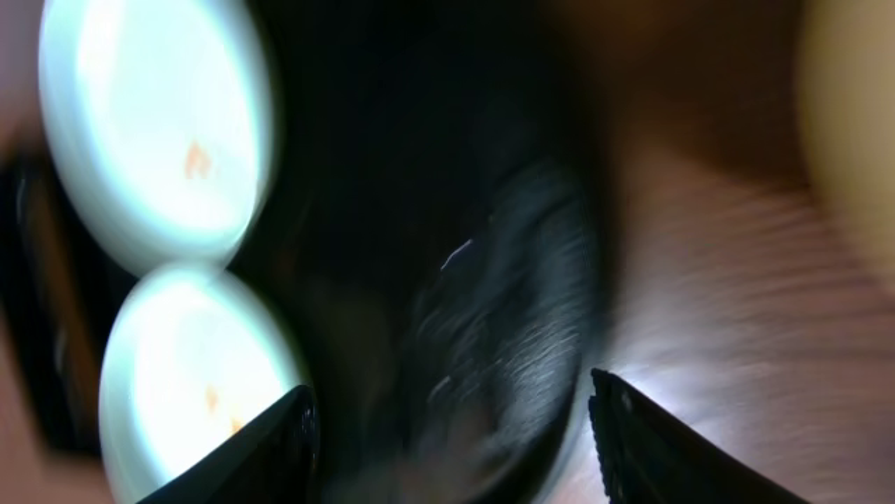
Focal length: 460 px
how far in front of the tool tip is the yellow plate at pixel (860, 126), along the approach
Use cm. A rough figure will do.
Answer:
Roughly 6 cm.
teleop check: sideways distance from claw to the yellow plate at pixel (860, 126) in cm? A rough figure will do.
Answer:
12 cm right.
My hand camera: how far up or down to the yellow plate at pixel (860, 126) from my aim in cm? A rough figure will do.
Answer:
The yellow plate at pixel (860, 126) is 5 cm up.
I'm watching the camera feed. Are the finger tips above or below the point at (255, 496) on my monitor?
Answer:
In the 2D image, the finger tips are above the point at (255, 496).
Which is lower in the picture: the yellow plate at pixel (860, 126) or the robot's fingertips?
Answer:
In the picture, the robot's fingertips appear lower than the yellow plate at pixel (860, 126).
